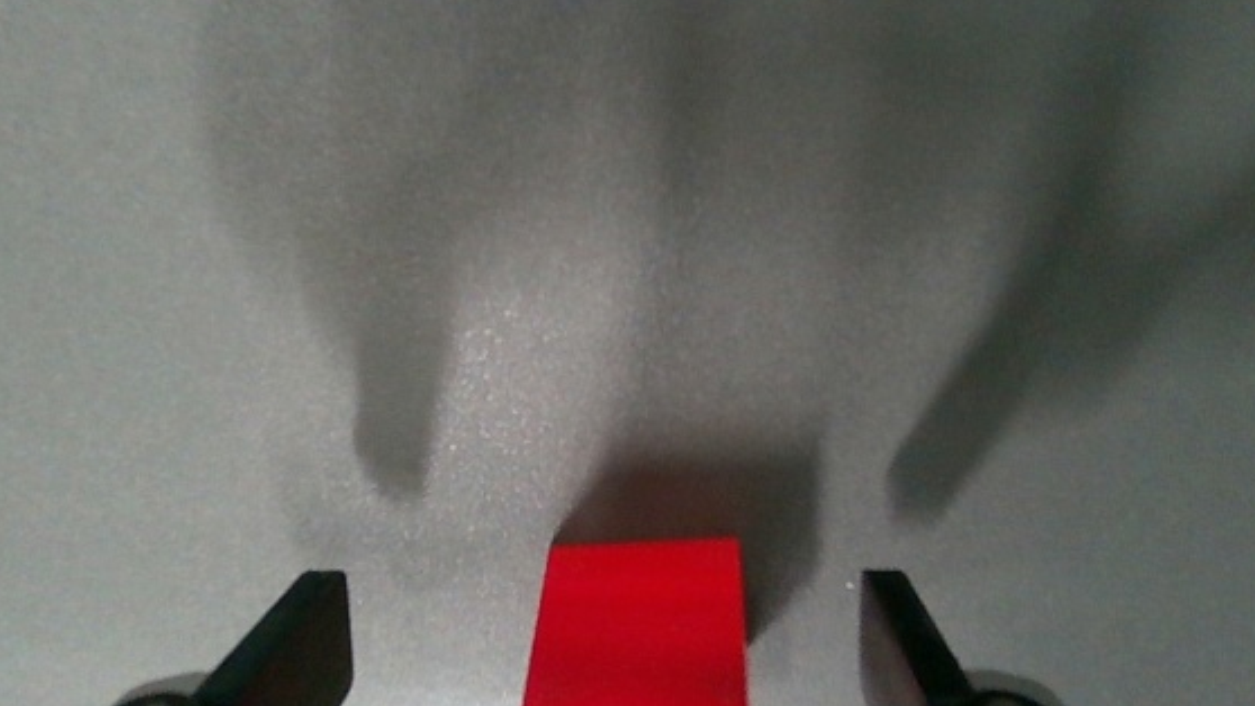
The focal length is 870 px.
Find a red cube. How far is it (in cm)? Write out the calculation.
Location: (644, 675)
Opposite edges: (525, 694), (745, 683)
Span in pixels = √((745 - 525)² + (694 - 683)²) = 220 px
Physical span ≈ 3.4 cm
Distance from the camera = focal length · physical span / span in pixels = 870 · 3.4 / 220 = 13.4 cm
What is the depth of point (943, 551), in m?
0.159
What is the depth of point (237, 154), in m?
0.121
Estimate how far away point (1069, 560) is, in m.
0.159
